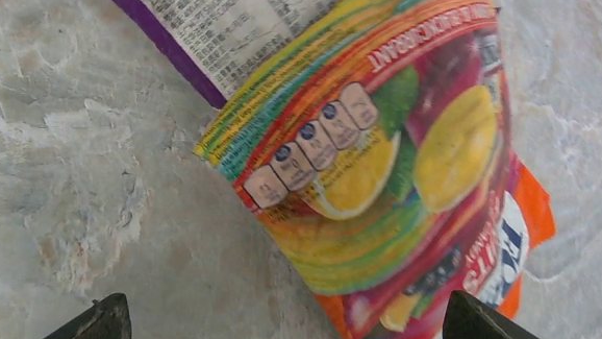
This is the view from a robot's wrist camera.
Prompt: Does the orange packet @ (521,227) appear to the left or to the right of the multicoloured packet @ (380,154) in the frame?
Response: Right

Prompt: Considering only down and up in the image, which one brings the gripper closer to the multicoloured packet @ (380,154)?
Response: Up

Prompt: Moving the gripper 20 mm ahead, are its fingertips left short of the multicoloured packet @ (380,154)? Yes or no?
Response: Yes

